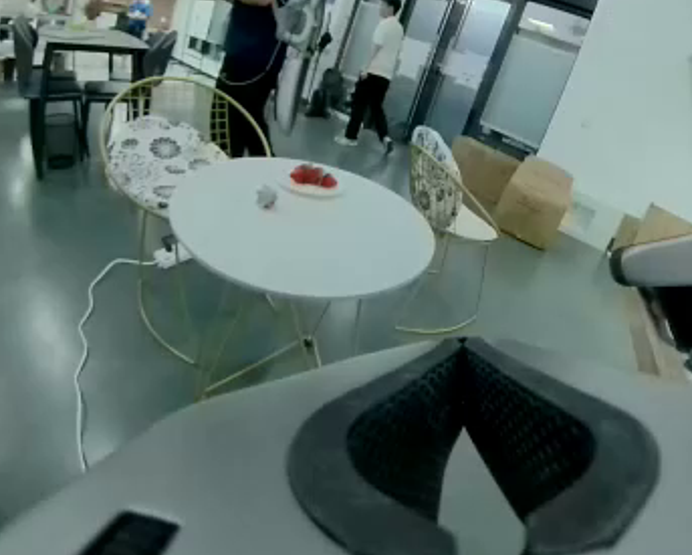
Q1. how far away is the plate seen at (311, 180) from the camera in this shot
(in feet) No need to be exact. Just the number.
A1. 2

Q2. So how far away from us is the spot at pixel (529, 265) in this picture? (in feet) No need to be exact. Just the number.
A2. 7

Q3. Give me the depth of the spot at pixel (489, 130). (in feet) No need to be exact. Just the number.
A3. 11

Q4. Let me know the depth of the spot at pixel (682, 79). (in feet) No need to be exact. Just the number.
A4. 4

